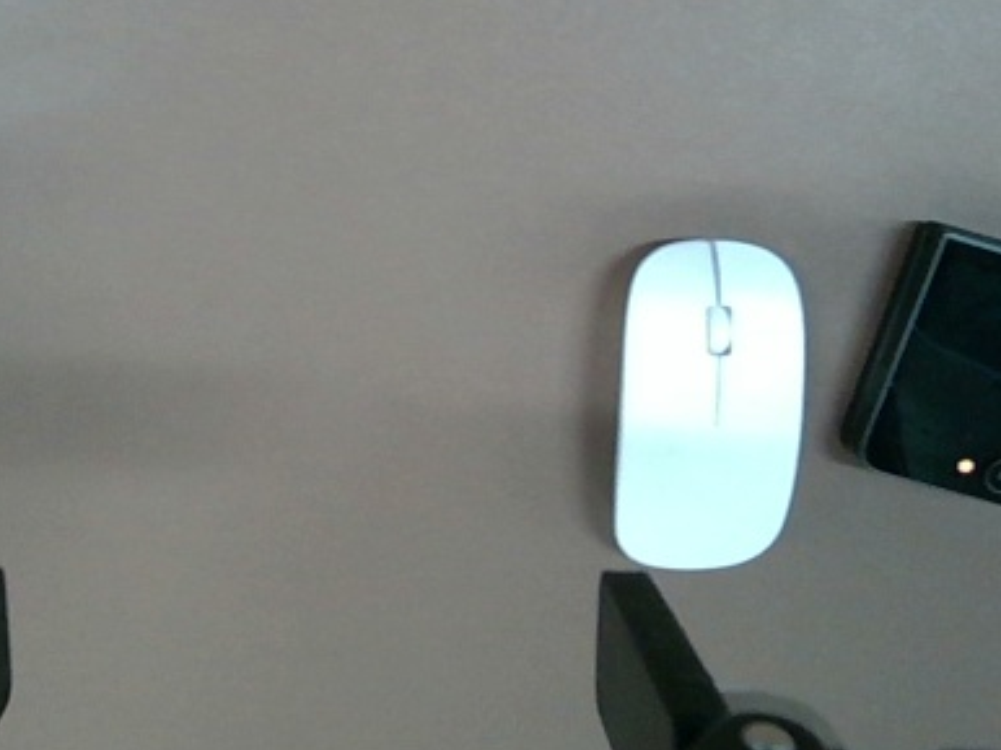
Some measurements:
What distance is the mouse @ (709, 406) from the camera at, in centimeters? 31.5 centimeters
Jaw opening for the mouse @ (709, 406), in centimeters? 5.9 centimeters
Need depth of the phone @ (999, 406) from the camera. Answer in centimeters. 32.7 centimeters
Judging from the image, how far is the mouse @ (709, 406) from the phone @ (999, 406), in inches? 4.0 inches
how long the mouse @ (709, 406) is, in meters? 0.110 meters
